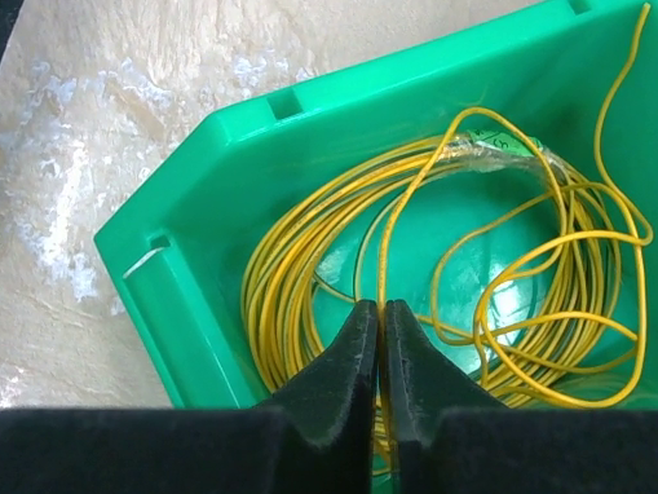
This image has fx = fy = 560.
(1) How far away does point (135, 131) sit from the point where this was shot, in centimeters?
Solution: That's 20.6 centimeters.
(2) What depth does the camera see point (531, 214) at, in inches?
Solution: The camera is 8.5 inches from point (531, 214).
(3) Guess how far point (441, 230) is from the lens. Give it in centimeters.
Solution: Depth: 21.0 centimeters.
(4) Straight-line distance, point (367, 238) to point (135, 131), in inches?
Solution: It comes to 3.6 inches.
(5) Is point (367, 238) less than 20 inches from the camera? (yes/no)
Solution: Yes.
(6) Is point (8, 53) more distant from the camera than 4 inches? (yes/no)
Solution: Yes.
